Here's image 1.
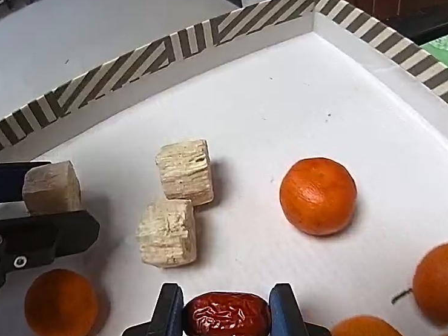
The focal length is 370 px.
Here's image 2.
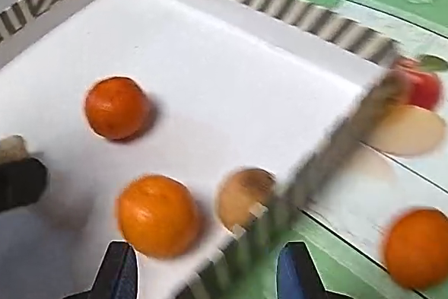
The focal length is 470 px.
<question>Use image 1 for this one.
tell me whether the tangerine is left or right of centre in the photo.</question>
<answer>right</answer>
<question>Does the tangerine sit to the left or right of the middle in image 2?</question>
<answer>left</answer>
